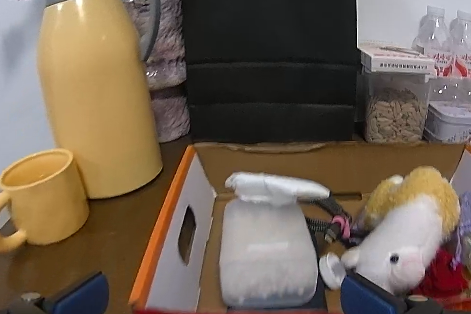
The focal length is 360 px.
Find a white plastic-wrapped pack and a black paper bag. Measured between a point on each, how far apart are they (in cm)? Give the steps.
White plastic-wrapped pack: pixel (266, 248), depth ≈ 23.4 cm
Black paper bag: pixel (268, 36), depth ≈ 47.8 cm
Gap in the image plane ≈ 26.2 cm
Depth gap = 47.8 − 23.4 = 24.4 cm
Straight-line distance = √(gap in the image plane² + depth gap²) = √(26.2² + 24.4²) = 35.8 cm
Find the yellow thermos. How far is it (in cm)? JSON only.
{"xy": [95, 85], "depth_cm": 37.8}
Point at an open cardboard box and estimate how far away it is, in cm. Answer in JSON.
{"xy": [160, 229], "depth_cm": 25.6}
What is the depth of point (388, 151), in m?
0.369
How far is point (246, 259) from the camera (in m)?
0.233
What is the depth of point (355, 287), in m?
0.125
